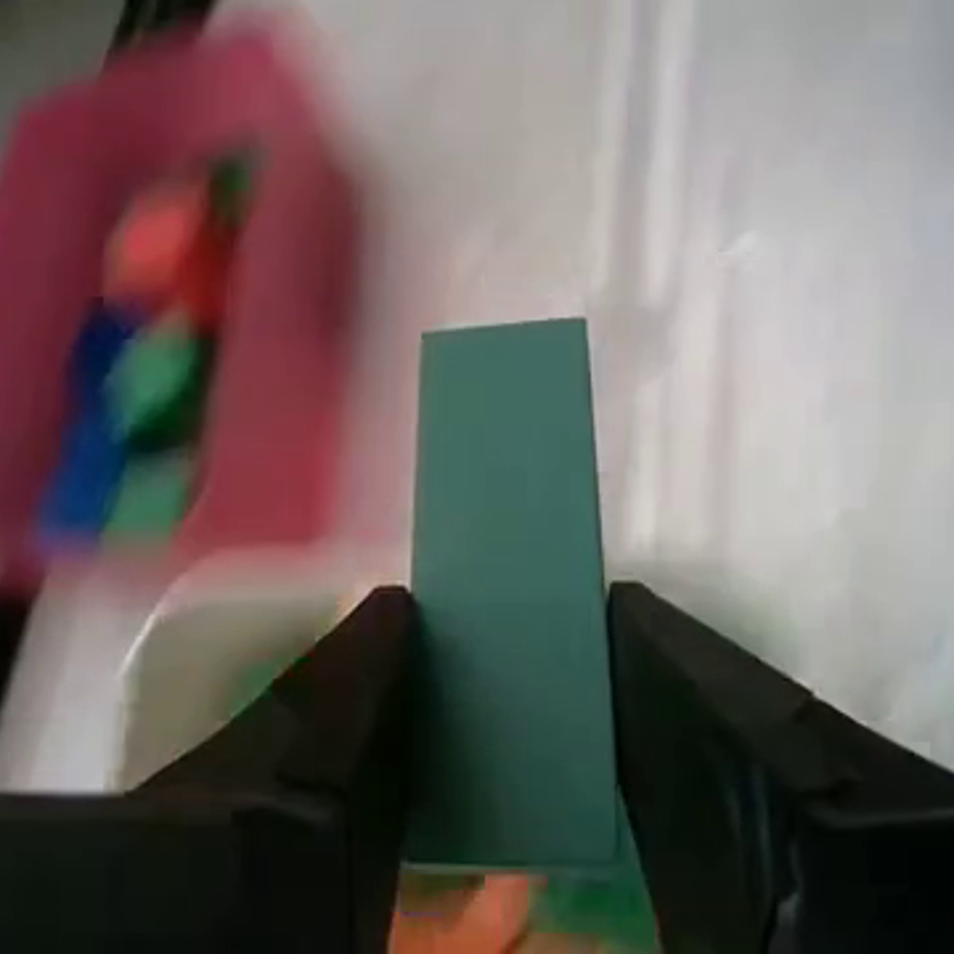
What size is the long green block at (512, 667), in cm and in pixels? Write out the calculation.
Physical size: about 6.7 cm
Edges: (512, 327), (512, 867)
Size in the image = 867 - 327 = 540 px
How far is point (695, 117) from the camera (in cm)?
27.4
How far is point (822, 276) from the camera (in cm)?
23.8
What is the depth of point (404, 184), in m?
0.321
